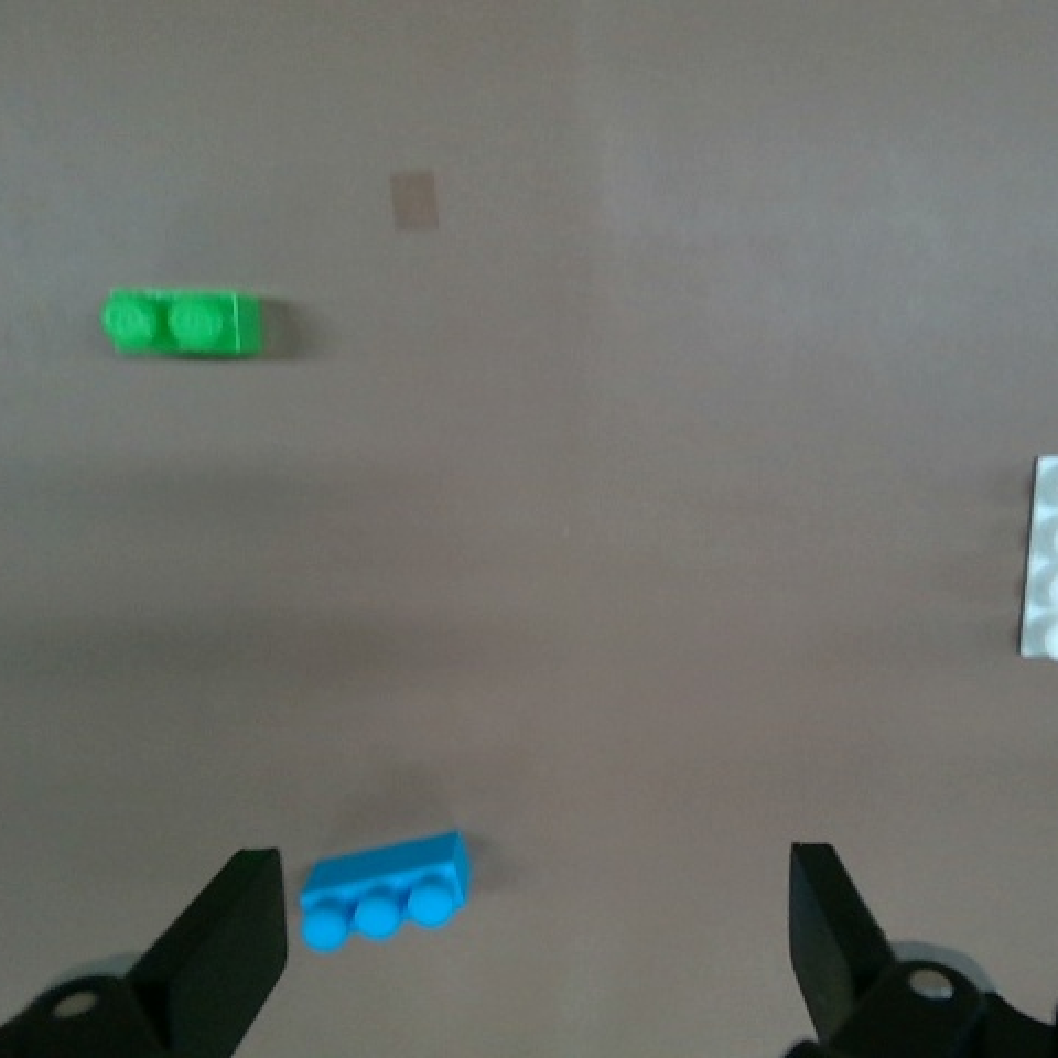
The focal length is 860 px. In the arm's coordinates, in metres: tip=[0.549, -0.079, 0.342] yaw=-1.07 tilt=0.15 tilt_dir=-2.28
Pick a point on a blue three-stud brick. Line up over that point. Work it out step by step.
Blue three-stud brick: at (384, 889)
Going straight down, the gripper lands at: (544, 510)
Error right in the image ≈ -0.104 m
Error up in the image ≈ -0.220 m
Image right, in the arm's axes = (cos(yaw), sin(yaw)) = (cos(-1.07), sin(-1.07)) = (0.480, -0.877)
Image up, in the arm's axes = (-sin(yaw), cos(yaw)) = (0.877, 0.480)
Move = error right × image right + error up × image up = -0.104 × (0.480, -0.877) + (-0.220) × (0.877, 0.480) = (-0.243, -0.014) m
Target = tip + move = (0.549, -0.079) + (-0.243, -0.014) = (0.306, -0.093) m
Length of the move = √((-0.243)² + (-0.014)²) = 0.243 m
Lined up before moving (within 0.02 m)? 0.243 ≥ 0.02, so no
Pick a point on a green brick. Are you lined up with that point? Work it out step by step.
Green brick: at (186, 325)
Going straight down, the gripper lands at: (544, 510)
Error right in the image ≈ -0.172 m
Error up in the image ≈ 0.109 m
Image right, in the arm's axes = (cos(yaw), sin(yaw)) = (cos(-1.07), sin(-1.07)) = (0.480, -0.877)
Image up, in the arm's axes = (-sin(yaw), cos(yaw)) = (0.877, 0.480)
Move = error right × image right + error up × image up = -0.172 × (0.480, -0.877) + 0.109 × (0.877, 0.480) = (0.013, 0.203) m
Target = tip + move = (0.549, -0.079) + (0.013, 0.203) = (0.562, 0.124) m
Length of the move = √(0.013² + 0.203²) = 0.203 m
Lined up (within 0.02 m)? 0.203 ≥ 0.02, so no
